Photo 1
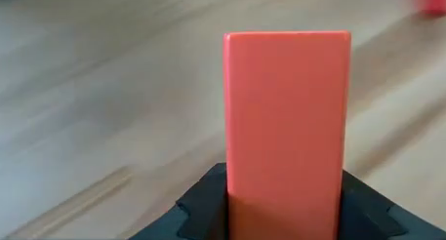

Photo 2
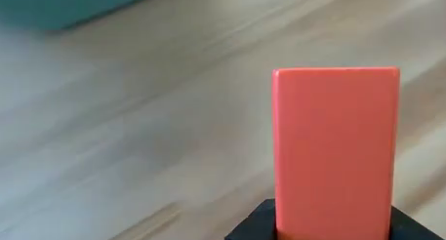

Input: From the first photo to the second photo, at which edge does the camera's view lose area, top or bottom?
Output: bottom
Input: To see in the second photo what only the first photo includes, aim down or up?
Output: down
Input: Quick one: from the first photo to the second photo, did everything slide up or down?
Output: down
